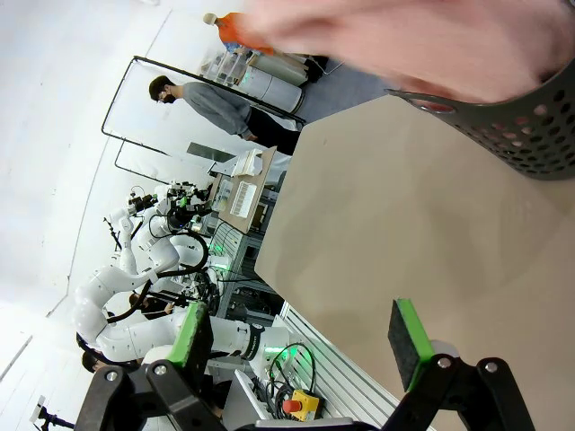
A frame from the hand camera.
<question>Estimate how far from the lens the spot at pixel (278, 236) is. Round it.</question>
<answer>roughly 111 cm</answer>
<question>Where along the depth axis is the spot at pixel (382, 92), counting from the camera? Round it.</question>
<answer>roughly 251 cm</answer>
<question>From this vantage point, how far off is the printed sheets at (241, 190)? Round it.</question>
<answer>roughly 243 cm</answer>
